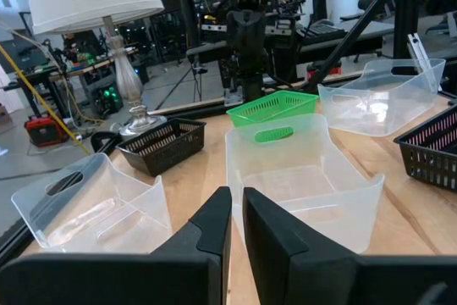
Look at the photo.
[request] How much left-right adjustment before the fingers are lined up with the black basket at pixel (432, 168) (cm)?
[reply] Right by 24.2 cm.
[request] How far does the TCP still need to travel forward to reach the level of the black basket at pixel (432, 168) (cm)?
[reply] 18.9 cm.
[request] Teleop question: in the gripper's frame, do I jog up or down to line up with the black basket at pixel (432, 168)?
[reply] Down.
